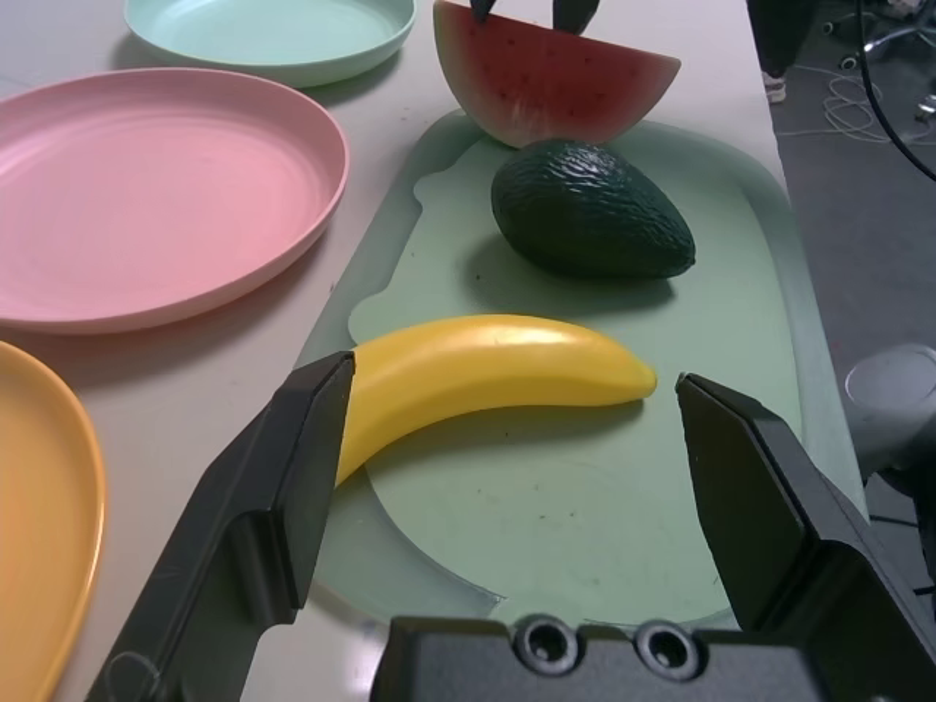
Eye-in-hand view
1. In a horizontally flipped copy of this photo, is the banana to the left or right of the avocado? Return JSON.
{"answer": "right"}
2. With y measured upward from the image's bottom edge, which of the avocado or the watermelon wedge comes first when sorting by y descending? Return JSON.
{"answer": "the watermelon wedge"}
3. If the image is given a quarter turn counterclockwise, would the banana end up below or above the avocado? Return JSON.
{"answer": "below"}
